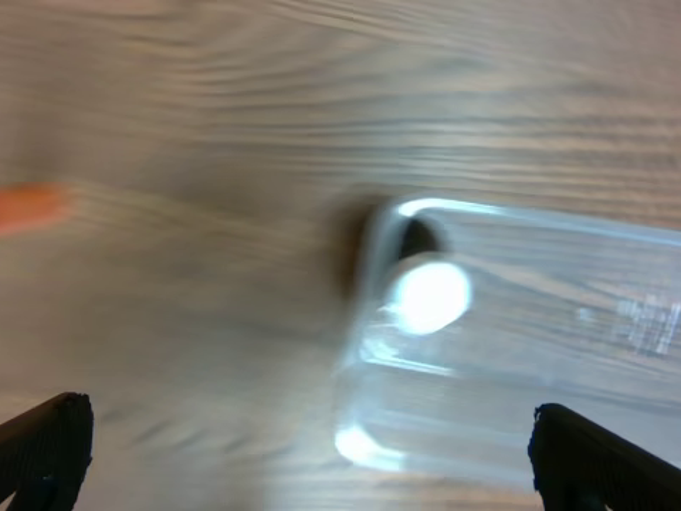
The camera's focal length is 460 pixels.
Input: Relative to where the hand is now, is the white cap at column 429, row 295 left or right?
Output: Right.
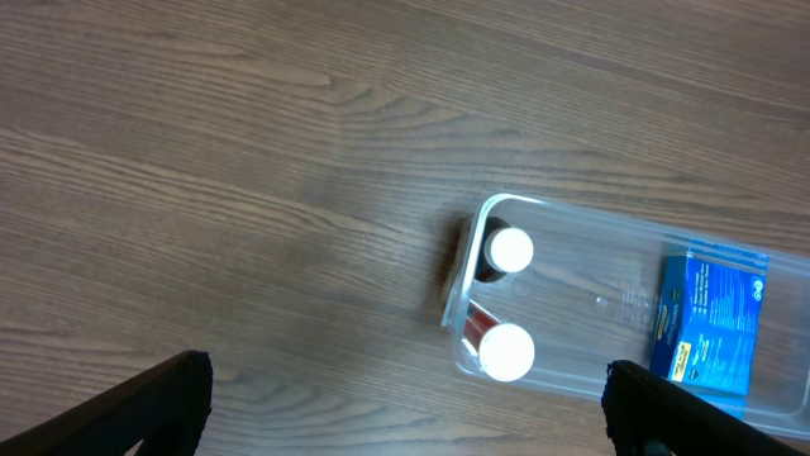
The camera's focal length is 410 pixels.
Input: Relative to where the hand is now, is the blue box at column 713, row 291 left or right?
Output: Right.
